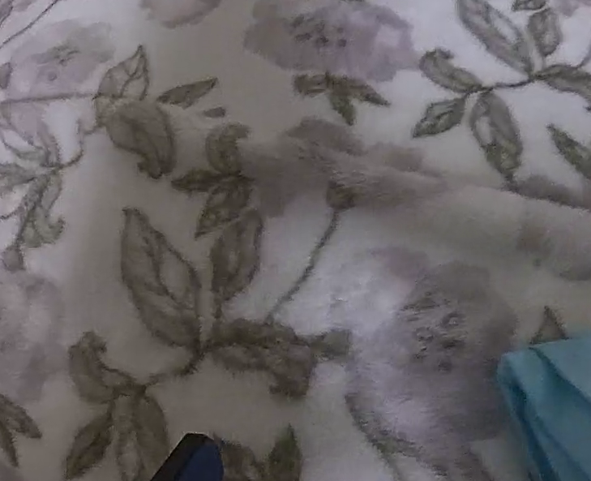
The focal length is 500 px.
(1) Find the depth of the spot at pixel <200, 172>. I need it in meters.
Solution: Roughly 0.183 meters.
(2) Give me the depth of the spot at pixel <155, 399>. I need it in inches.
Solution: Depth: 6.2 inches.
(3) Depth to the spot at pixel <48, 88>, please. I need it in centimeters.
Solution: That's 20.8 centimeters.
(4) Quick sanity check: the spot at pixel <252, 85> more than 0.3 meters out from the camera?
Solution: no
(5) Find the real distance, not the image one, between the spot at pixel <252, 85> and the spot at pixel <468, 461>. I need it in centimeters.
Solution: My estimate is 16.6 centimeters.
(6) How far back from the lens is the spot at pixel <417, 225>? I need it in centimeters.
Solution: Estimated at 16.9 centimeters.
